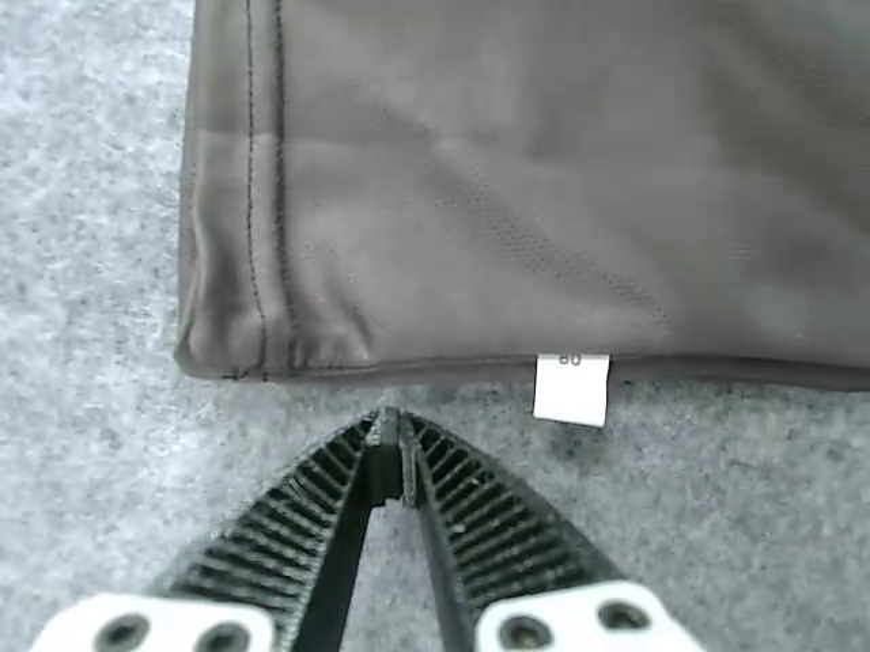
Q: To pick up the white tag seen at (571, 391), how wide is it across (inches)?
A: I'd estimate 0.6 inches.
